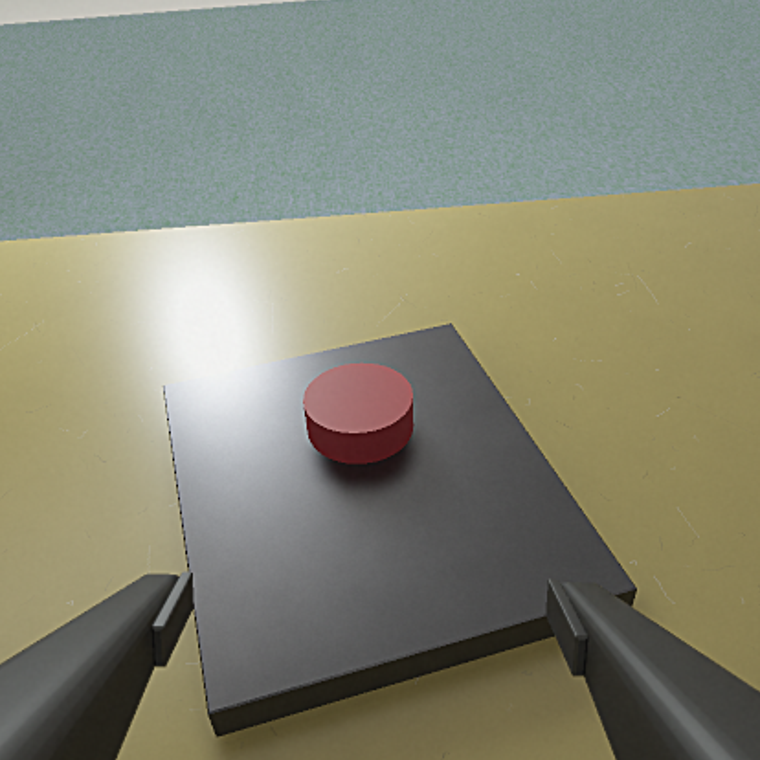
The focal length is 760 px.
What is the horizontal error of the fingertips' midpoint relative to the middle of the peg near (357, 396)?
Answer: 0.124 m
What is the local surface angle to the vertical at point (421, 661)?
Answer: 1 degree
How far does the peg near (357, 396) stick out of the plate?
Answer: 0.015 m
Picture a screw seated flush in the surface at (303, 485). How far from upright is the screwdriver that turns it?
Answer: 0 degrees
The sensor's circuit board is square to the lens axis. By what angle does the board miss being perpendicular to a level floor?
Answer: 38 degrees
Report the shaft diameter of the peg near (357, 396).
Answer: 0.039 m
